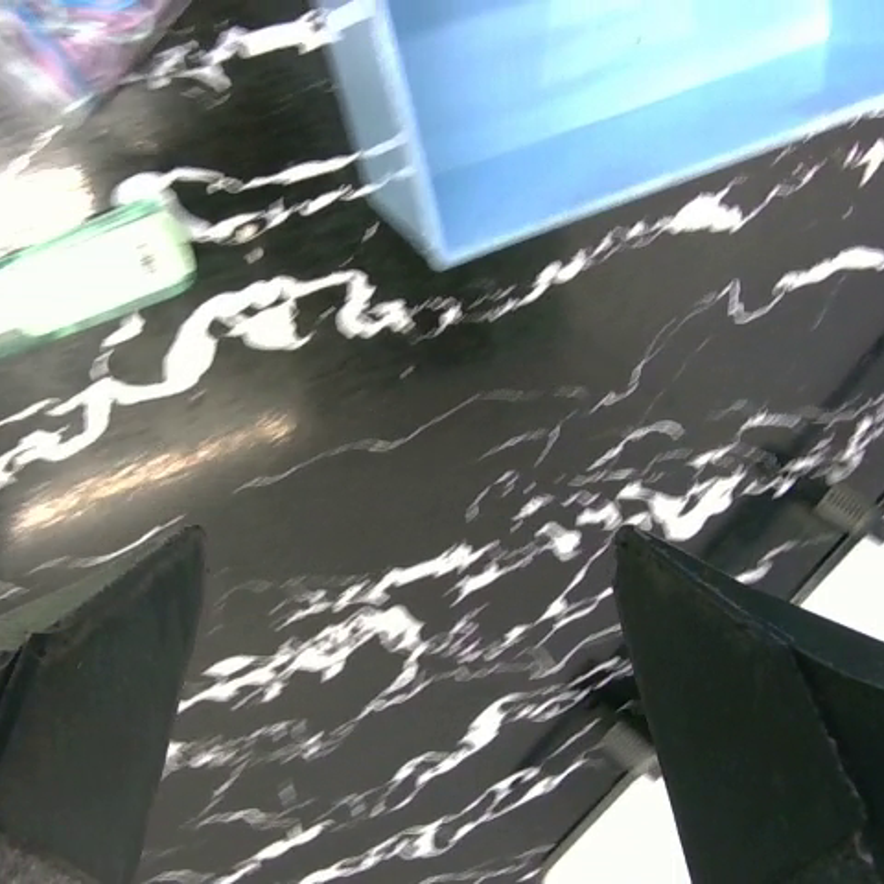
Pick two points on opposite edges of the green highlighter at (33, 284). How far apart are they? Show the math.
Actual span: about 2.6 cm
Edge pixels: (20, 251), (54, 337)
Span in the image = sqrt((54 - 20)^2 + (337 - 251)^2) = 92 px
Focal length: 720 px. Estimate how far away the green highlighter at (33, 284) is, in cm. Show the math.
Distance = focal length * actual span / span in the image = 720 * 2.6 / 92 = 20.3 cm
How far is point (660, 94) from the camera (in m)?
0.227
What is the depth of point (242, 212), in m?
0.214
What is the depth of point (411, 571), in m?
0.288
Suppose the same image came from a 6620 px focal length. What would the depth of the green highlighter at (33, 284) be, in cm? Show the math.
Distance = focal length * actual span / span in the image = 6620 * 2.6 / 92 = 187.1 cm
